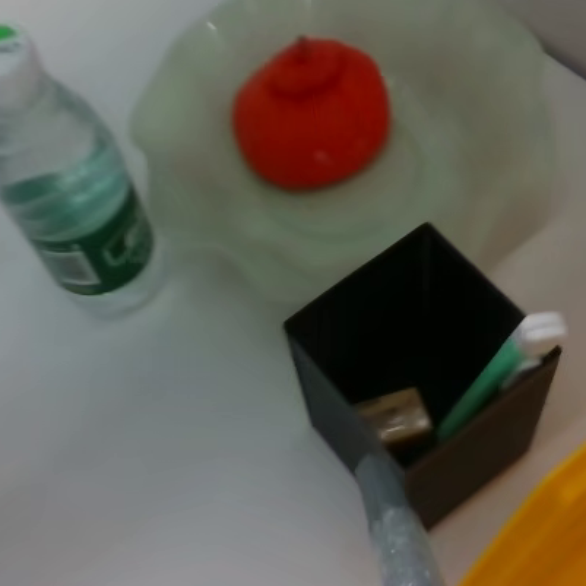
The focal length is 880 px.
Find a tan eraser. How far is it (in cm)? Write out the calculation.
Location: (395, 418)
Opposite edges: (387, 395), (403, 443)
Apparent size = √((403 − 387)² + (443 − 395)²) = 51 px
Physical size ≈ 2.3 cm
Distance = focal length × physical size ÷ apparent size = 880 × 2.3 ÷ 51 = 39.7 cm
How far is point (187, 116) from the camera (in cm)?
50.0
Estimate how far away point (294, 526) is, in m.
0.403
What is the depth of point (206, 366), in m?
0.455
